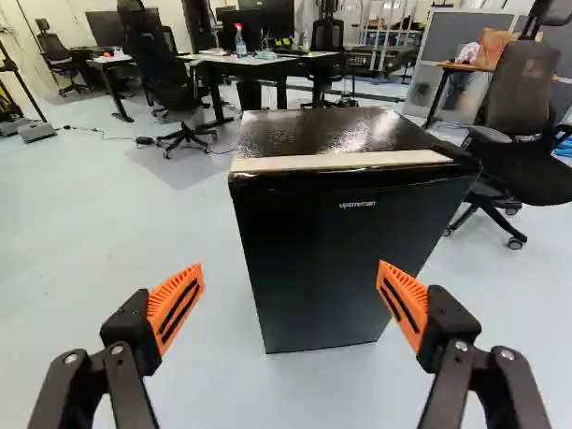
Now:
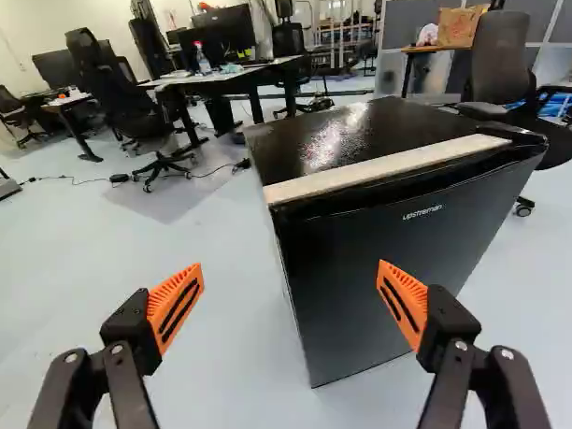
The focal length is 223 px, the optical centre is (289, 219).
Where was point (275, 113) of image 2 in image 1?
[302, 105]
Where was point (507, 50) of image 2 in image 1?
[532, 82]
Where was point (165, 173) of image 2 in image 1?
[186, 144]
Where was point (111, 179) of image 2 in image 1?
[137, 141]
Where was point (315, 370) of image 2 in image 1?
[270, 338]
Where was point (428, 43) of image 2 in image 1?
[467, 62]
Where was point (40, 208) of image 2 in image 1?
[69, 155]
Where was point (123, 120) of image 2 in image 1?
[158, 87]
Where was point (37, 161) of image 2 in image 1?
[75, 111]
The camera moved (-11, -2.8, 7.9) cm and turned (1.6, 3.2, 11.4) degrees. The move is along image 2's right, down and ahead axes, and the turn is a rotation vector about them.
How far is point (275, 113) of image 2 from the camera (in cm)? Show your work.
Match in image 1: (302, 105)
Lens distortion: small
Without the rotation = (302, 105) rotated by (-1.6, -3.2, -11.4) degrees = (268, 114)
Disparity in x = 268 - 275 = -7 px, too small to triangulate
Depth by eye ~ 346.5 cm
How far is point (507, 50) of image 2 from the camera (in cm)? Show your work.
Match in image 1: (532, 82)
Lens distortion: too large to triangulate
Depth by eye ~ 110.2 cm
